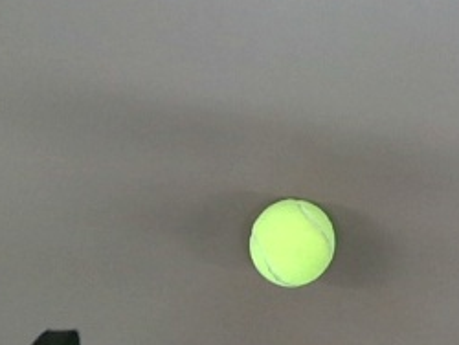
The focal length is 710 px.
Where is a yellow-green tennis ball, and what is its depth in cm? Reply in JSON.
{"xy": [292, 237], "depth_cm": 52.4}
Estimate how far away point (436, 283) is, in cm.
57.5
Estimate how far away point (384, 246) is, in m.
0.569
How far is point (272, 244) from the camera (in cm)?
52.3
